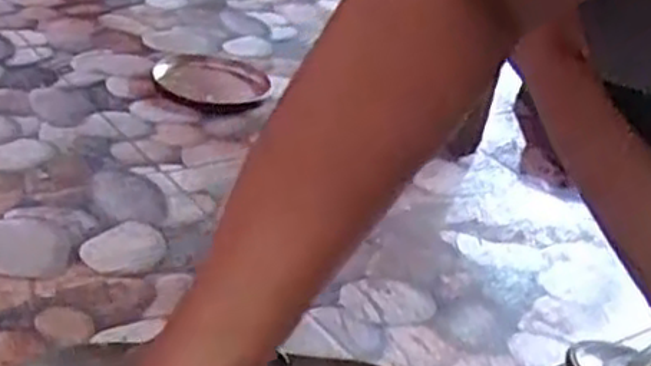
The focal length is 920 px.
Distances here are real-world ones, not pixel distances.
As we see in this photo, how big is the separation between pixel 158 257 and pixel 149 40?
22.82 inches

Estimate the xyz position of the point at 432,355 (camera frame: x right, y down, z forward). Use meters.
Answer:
(0.086, 0.141, 0.763)

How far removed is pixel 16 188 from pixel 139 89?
0.295m

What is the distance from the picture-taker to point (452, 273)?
34.55 inches

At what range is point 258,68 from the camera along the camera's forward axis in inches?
48.80

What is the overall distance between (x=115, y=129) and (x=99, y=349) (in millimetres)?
412

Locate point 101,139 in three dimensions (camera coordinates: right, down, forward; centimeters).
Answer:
(-24.7, -4.8, 99.3)

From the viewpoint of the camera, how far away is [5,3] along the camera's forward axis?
1.357 m

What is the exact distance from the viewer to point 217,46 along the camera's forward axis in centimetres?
130.7

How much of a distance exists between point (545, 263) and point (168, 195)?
1.258 feet

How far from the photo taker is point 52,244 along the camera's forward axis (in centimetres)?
80.3

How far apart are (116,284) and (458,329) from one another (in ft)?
0.973

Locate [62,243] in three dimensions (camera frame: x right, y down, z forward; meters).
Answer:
(-0.237, 0.054, 0.807)

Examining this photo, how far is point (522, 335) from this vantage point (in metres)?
0.813

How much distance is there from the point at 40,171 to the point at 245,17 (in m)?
0.604

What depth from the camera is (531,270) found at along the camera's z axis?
92.0cm

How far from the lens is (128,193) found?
35.45 inches

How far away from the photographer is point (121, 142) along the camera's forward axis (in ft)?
3.259
